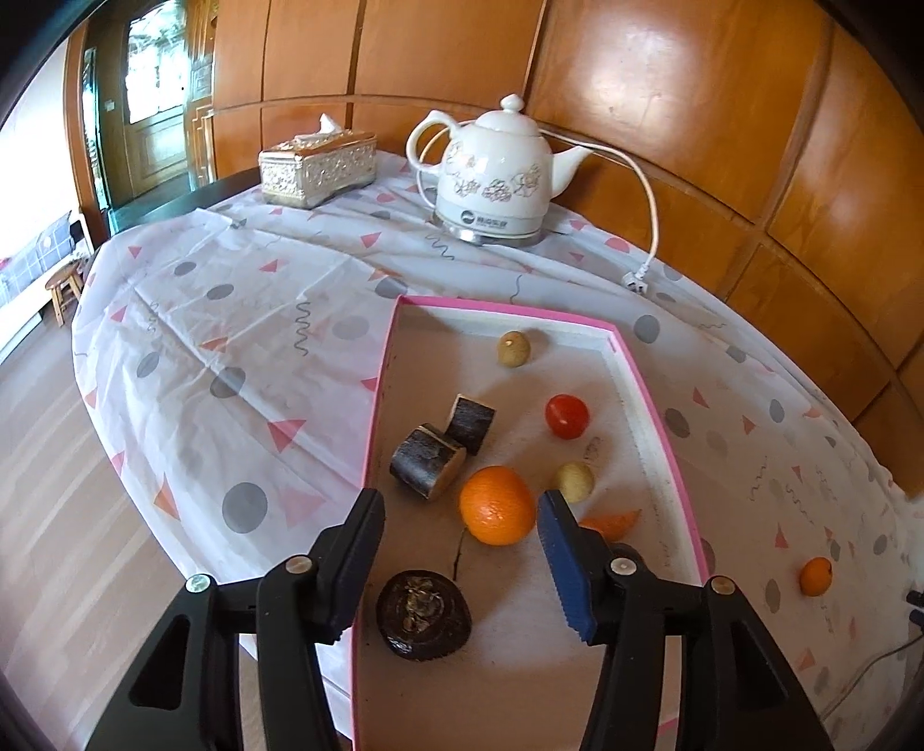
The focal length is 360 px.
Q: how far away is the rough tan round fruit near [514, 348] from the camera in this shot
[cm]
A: 25.8 cm
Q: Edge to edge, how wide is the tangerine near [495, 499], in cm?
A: 3.5 cm
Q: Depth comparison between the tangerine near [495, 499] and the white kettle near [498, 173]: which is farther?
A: the white kettle
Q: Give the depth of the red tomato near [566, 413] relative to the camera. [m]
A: 0.224 m
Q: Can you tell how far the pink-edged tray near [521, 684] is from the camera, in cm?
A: 13.4 cm
